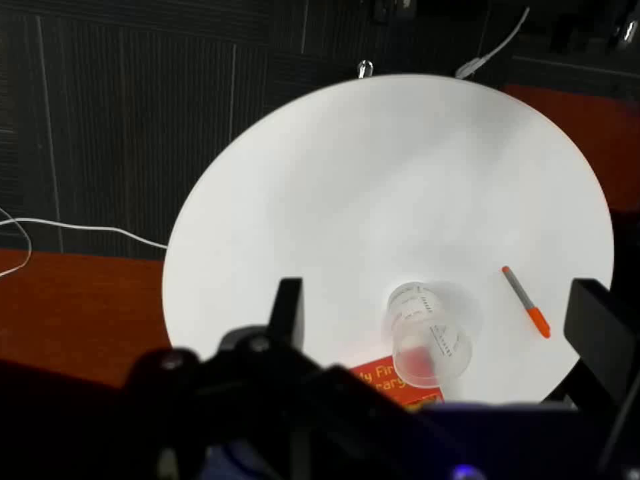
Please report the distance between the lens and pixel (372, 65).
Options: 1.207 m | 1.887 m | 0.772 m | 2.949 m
1.207 m
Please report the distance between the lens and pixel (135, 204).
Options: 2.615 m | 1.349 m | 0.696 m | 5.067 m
1.349 m
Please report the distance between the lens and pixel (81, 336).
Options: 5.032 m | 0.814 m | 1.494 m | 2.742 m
1.494 m
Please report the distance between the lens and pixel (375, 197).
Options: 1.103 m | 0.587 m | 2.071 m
0.587 m
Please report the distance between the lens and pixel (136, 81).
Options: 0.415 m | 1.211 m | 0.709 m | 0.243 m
1.211 m
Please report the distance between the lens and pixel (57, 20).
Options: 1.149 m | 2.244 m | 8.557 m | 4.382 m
1.149 m
